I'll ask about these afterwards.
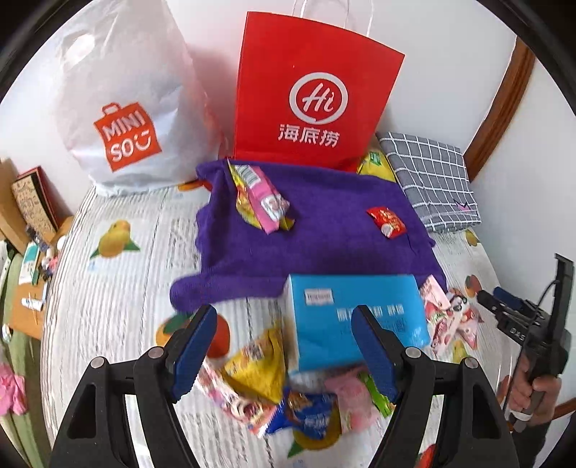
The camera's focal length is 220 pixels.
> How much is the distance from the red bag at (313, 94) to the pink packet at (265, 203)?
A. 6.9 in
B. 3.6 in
A.
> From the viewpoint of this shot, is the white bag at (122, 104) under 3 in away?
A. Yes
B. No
B.
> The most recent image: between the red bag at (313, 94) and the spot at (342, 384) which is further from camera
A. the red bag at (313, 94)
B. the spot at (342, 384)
A.
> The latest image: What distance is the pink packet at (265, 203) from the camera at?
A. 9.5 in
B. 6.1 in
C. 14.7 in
A.
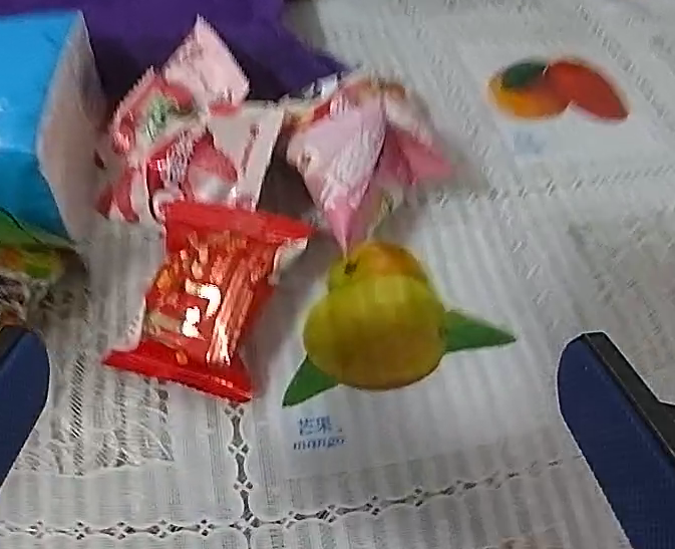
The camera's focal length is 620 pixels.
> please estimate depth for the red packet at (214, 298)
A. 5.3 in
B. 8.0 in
B.
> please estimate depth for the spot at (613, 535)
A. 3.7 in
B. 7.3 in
B.
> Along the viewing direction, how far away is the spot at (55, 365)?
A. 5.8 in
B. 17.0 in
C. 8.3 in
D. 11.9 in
C.
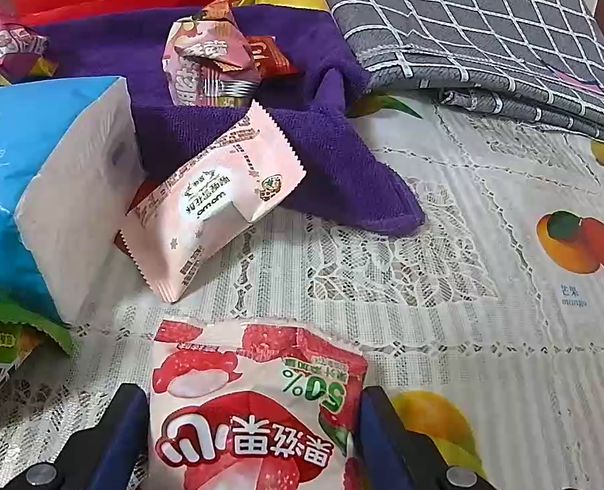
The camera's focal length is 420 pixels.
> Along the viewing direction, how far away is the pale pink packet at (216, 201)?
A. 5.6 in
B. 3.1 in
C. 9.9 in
A.
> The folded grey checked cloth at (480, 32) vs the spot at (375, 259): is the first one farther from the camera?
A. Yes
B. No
A.
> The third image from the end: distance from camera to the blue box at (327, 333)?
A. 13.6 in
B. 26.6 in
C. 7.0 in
C.
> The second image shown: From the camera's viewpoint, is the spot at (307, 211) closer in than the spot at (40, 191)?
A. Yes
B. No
B.
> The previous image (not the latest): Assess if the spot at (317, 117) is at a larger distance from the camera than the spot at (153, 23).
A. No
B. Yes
A.
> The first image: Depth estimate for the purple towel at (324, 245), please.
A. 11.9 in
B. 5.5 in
A.
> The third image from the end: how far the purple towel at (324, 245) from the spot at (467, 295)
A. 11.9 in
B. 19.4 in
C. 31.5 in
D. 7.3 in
A.
